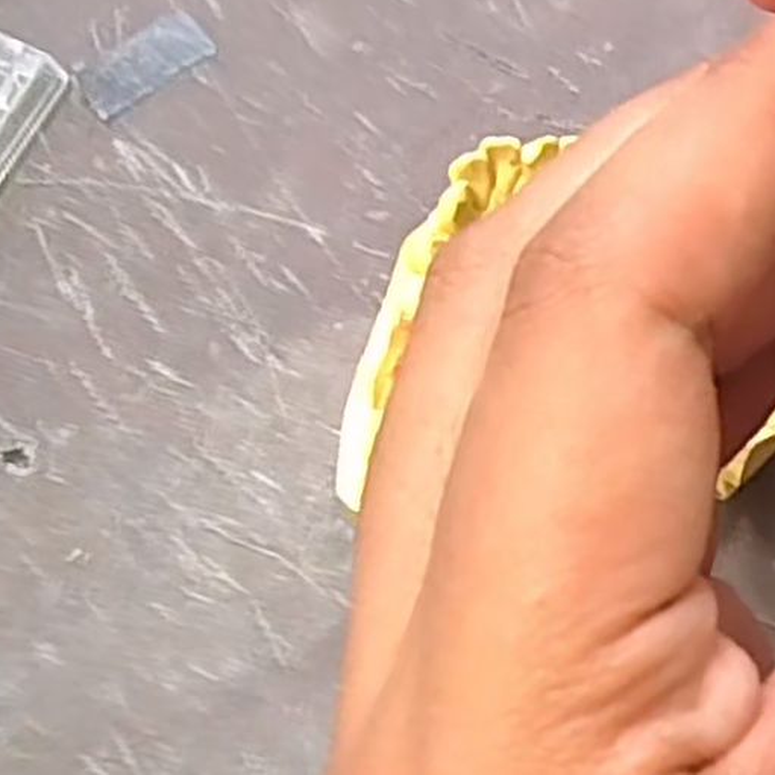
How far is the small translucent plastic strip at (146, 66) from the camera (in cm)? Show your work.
Edges: (86, 101), (201, 27)
True size ≈ 2.4 cm
Size in the image = √((201 - 86)² + (101 - 27)²) = 137 px
Focal length ≈ 1130 px
Depth = focal length · true size / size in the image = 1130 · 2.4 / 137 = 19.8 cm
